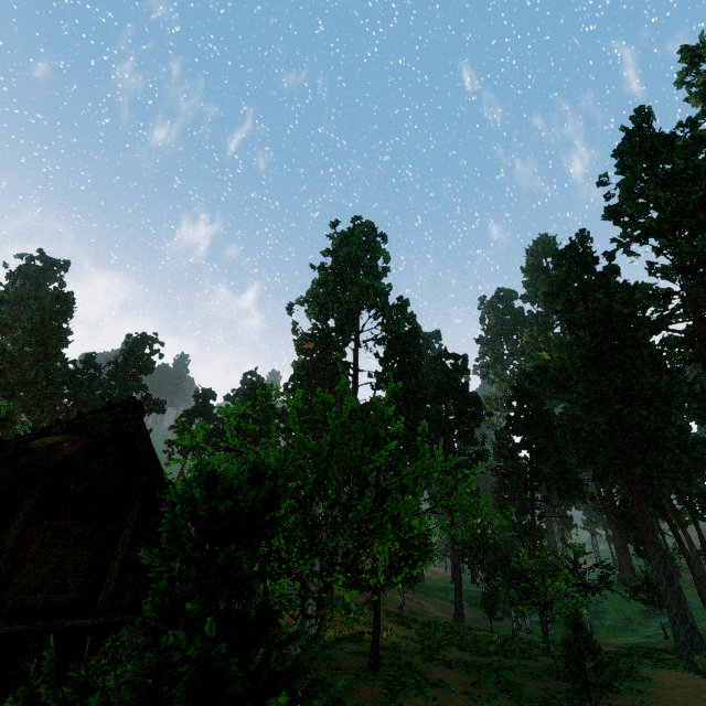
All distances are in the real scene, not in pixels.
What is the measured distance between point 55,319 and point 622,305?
73111 mm

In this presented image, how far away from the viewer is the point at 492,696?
602 inches

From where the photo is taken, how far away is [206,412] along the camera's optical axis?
197 feet

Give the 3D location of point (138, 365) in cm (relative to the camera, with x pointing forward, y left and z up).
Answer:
(5944, 3613, -214)

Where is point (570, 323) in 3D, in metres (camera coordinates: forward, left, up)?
(33.09, -20.43, 2.74)

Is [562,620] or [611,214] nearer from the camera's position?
[611,214]

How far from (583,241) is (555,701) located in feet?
127

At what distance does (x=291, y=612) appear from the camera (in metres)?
9.48

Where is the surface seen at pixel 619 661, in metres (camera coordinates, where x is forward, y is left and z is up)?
(20.77, -15.67, -18.14)

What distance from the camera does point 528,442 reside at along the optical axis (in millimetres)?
36125

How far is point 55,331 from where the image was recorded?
174 feet

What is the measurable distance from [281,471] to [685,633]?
34.9m

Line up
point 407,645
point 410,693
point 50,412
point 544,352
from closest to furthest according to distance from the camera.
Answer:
1. point 410,693
2. point 407,645
3. point 50,412
4. point 544,352

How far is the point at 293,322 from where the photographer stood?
46250 mm

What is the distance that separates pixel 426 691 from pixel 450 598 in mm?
34969

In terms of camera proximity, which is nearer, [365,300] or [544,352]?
[365,300]

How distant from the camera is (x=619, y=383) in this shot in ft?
94.9

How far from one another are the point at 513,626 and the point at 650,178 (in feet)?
137

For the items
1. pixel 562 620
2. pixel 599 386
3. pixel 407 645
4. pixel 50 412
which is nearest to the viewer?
pixel 407 645

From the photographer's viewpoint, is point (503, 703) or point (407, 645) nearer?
point (503, 703)

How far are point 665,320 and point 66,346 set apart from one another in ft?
249

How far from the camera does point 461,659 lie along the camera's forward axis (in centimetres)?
1952

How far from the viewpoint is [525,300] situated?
76.1 meters
